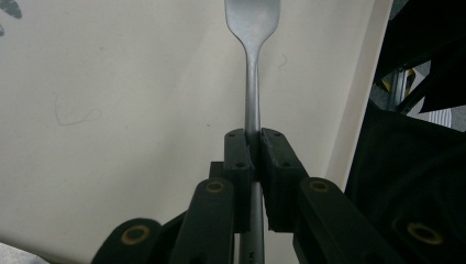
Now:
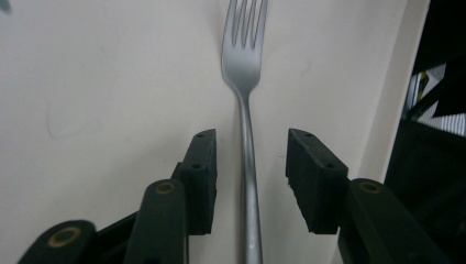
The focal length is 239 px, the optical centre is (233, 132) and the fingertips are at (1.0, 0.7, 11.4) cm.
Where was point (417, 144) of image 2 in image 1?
[393, 132]
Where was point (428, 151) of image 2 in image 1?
[403, 138]
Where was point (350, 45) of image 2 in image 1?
[323, 42]
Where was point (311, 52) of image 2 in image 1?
[288, 48]
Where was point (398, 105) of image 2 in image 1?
[363, 100]
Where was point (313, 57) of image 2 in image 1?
[290, 53]
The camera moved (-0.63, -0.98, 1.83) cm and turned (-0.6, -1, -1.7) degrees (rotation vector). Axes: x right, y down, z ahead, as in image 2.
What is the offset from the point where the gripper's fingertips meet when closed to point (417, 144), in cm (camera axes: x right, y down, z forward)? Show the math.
In image 1: (393, 132)
Lens distortion: small
Without the rotation = (393, 132) rotated by (0.6, 1, 1.7) degrees = (399, 134)
Disparity in x = 399 - 417 = -18 px
Pixels from centre = 399 - 233 = 166 px
Depth = (focal length × move right - pixels from centre × move ahead) / disparity = (239 × (-0.63) - 166 × 1.83) / (-18) = (-150.57 - 303.78) / (-18) = -454.35 / (-18) = 25.2 cm
Right of the camera ≈ 19.6 cm
Down from the camera ≈ 1.3 cm
Offset = (right, down, depth) - fingertips = (19.6, 1.3, 25.2) - (1.0, 0.7, 11.4) = (18.6, 0.6, 13.8) cm
Between the fingers? no
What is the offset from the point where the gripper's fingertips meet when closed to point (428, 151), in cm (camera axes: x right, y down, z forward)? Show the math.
In image 1: (403, 138)
Lens distortion: small
Without the rotation = (403, 138) rotated by (0.6, 1, 1.7) degrees = (409, 141)
Disparity in x = 409 - 428 = -19 px
Pixels from centre = 409 - 233 = 176 px
Depth = (focal length × move right - pixels from centre × move ahead) / disparity = (239 × (-0.63) - 176 × 1.83) / (-19) = (-150.57 - 322.08) / (-19) = -472.65 / (-19) = 24.9 cm
Right of the camera ≈ 20.5 cm
Down from the camera ≈ 2.0 cm
Offset = (right, down, depth) - fingertips = (20.5, 2.0, 24.9) - (1.0, 0.7, 11.4) = (19.5, 1.3, 13.5) cm
Between the fingers? no
